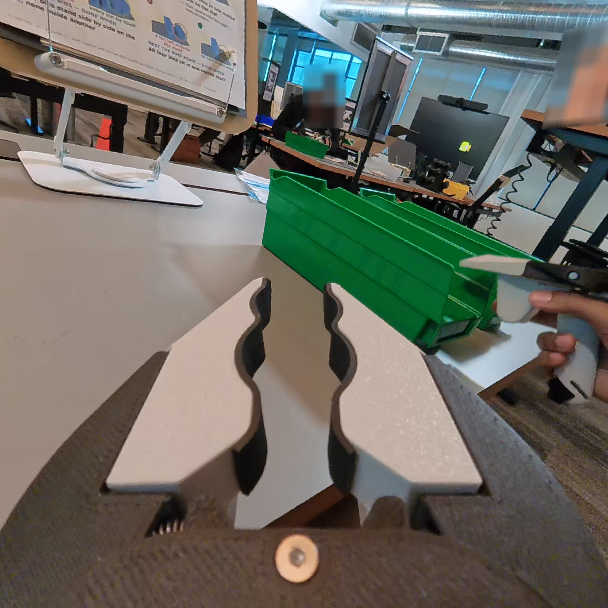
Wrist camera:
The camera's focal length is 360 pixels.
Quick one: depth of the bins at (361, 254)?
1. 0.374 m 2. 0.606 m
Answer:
1.
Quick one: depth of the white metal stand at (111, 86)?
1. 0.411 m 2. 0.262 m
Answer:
1.
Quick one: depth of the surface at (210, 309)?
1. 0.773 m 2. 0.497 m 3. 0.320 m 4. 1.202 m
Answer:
3.
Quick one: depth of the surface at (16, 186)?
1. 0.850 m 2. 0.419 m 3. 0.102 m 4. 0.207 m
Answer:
2.
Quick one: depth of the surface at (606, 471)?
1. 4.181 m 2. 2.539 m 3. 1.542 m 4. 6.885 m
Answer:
3.
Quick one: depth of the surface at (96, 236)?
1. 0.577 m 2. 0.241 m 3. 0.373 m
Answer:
3.
